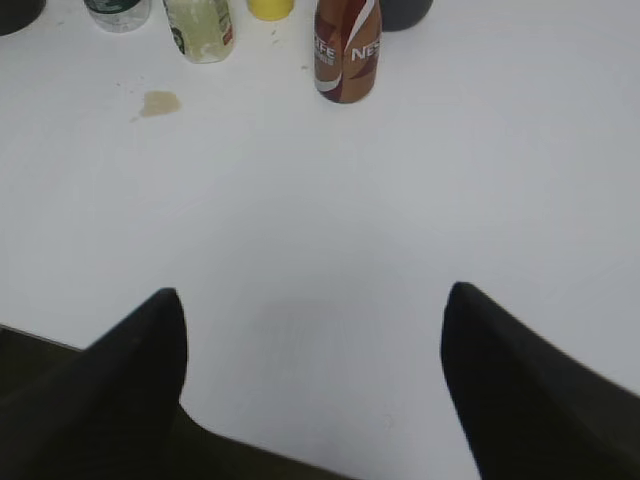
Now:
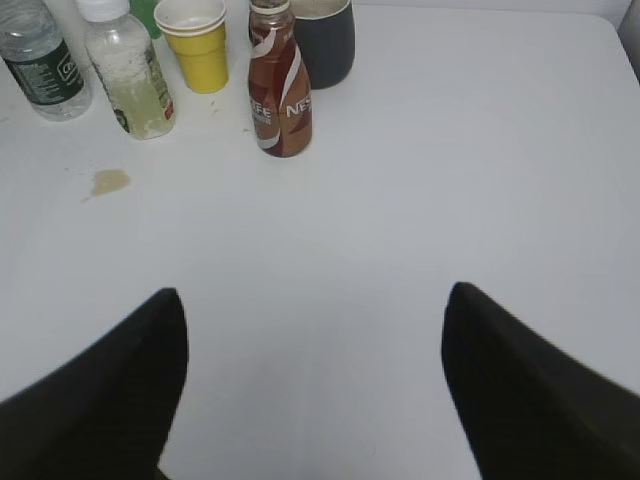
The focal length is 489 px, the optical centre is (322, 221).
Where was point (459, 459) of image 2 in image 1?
hidden
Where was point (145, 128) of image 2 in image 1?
[201, 52]
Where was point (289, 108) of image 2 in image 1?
[355, 51]
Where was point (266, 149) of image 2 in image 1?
[323, 92]
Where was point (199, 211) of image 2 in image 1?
[246, 149]
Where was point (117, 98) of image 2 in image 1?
[176, 16]
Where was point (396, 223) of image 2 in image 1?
[450, 193]
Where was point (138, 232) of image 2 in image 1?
[182, 162]
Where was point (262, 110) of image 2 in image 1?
[326, 49]
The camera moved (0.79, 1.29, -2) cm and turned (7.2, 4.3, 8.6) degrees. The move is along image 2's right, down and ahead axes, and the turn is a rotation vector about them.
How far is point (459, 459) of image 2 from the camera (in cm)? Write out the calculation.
In image 1: hidden, so can't triangulate
Estimated depth: about 31.0 cm
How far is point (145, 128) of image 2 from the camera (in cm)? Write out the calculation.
In image 1: (201, 52)
Lens distortion: small
With the camera's turn undone = (201, 52) rotated by (-7.2, -4.3, -8.6) degrees = (147, 137)
Disparity in y = 137 - 128 = 9 px, too small to triangulate
Estimated depth: about 48.2 cm
